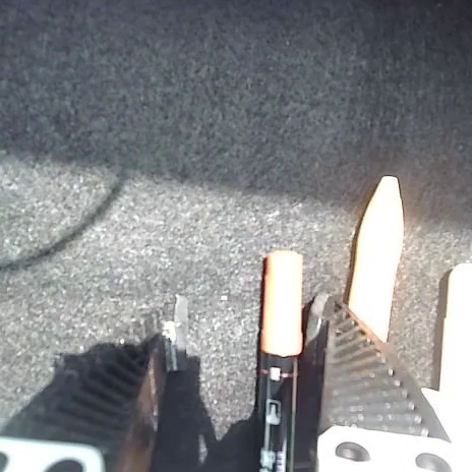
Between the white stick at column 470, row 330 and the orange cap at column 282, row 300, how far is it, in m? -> approximately 0.056 meters
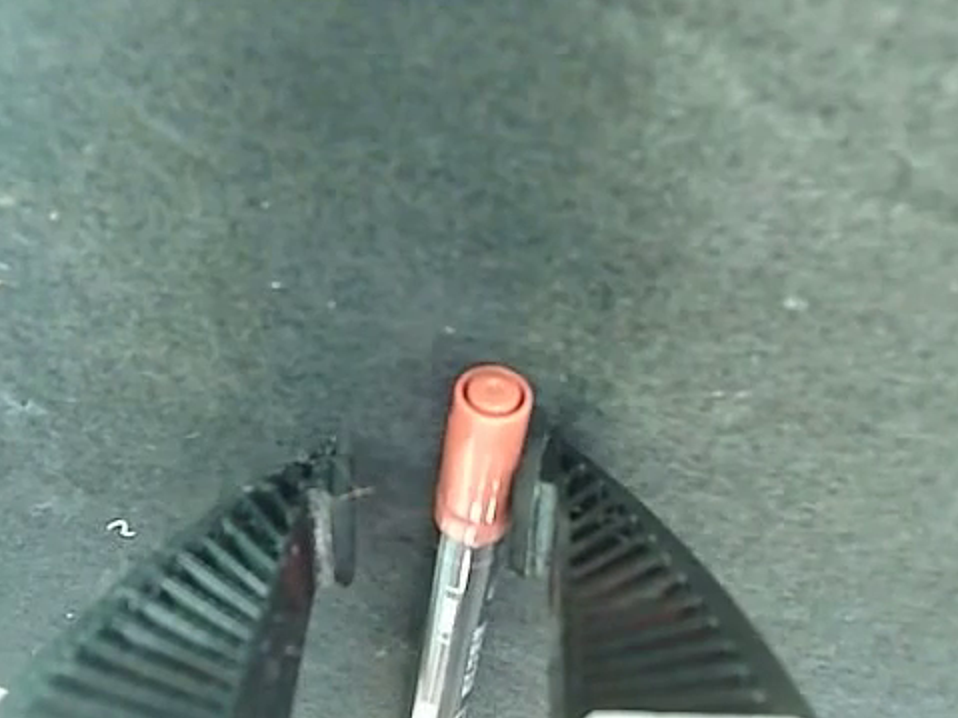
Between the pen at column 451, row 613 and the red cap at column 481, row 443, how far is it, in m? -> approximately 0.038 meters
